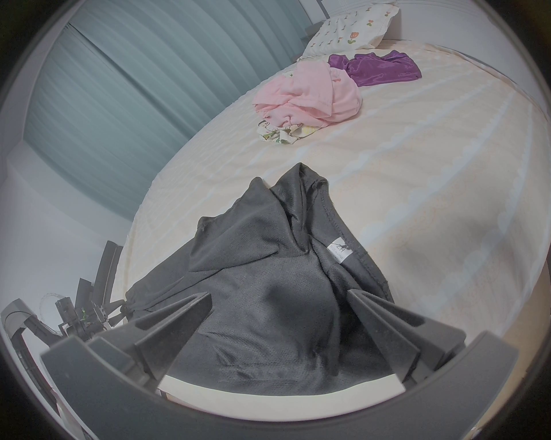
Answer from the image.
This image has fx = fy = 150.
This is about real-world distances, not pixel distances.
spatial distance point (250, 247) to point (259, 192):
74 mm
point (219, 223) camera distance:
219 mm
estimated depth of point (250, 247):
160 mm
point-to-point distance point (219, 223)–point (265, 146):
179 mm
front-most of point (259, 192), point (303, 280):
point (303, 280)
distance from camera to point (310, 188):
168 mm
